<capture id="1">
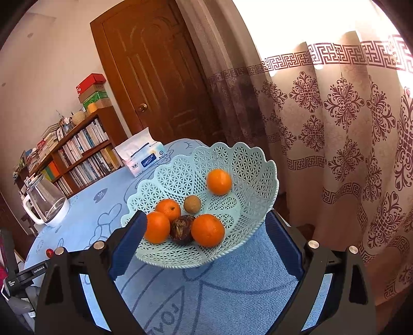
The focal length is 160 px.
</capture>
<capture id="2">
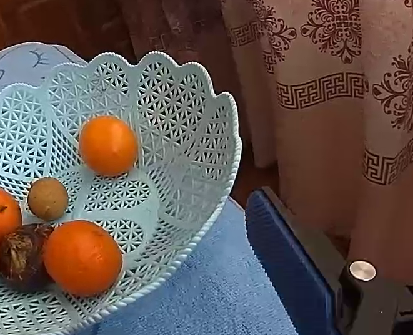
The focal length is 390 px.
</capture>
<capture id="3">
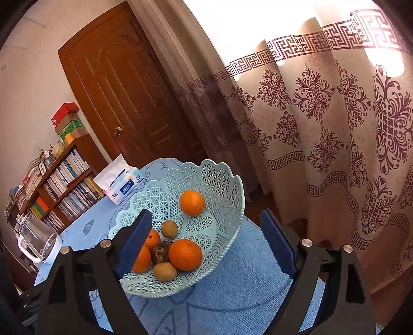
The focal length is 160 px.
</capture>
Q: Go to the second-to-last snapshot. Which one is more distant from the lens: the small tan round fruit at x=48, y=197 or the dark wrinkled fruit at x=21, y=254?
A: The small tan round fruit sits farther back.
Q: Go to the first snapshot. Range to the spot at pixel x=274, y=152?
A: Looks like 87.4cm.
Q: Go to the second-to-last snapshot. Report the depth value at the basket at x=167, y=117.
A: Approximately 25.3cm.
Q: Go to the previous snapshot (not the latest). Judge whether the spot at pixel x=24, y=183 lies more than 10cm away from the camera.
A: yes
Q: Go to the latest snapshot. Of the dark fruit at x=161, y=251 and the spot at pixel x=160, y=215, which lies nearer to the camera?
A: The closer one is the dark fruit at x=161, y=251.
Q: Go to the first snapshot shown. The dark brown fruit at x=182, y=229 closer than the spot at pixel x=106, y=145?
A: yes
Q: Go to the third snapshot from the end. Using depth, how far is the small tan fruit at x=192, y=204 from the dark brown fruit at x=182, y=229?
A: About 4.5cm, straight-line.
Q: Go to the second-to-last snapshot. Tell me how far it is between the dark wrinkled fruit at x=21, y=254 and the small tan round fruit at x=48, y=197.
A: Around 4.5cm, point to point.
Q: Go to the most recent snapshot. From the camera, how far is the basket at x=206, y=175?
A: Approximately 25.3cm.
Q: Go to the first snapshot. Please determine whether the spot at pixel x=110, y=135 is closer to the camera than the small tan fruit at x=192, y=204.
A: no
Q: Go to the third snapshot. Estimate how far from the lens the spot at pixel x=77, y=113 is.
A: Around 100.4cm.
